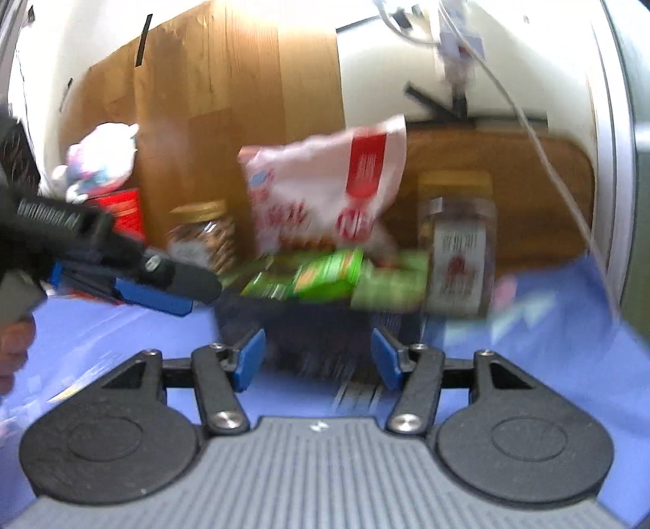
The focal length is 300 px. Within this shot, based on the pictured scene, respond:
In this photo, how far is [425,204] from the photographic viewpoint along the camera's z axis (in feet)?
1.040

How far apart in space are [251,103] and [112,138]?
0.880 feet

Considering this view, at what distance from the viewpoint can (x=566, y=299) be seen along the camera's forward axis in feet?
0.884

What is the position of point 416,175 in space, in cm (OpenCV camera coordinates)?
(12.7, -10.8, 36.2)

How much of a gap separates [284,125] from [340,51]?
5.68 inches

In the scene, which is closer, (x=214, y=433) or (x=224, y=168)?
(x=214, y=433)

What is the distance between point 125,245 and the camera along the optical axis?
0.119 m

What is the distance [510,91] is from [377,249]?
1.013ft

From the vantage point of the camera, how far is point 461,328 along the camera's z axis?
0.972ft

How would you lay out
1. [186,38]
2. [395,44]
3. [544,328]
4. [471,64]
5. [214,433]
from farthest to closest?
[186,38] > [395,44] > [471,64] > [544,328] > [214,433]

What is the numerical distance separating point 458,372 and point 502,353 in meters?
0.184

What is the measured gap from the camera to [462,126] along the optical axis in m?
0.348

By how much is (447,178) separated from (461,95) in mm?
149

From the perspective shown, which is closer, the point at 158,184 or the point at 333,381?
the point at 333,381

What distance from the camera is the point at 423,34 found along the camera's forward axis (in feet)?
1.066

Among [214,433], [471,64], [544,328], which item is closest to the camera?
[214,433]

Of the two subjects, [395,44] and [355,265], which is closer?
[355,265]

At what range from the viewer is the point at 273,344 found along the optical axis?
0.854ft

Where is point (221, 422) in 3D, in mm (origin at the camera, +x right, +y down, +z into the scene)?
(-20, 35, 56)

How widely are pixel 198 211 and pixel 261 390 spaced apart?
27.7cm

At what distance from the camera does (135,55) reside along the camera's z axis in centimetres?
44.0

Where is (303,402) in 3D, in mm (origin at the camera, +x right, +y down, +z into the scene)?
(-11, 113, 223)

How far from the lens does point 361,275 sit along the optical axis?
27.0 cm
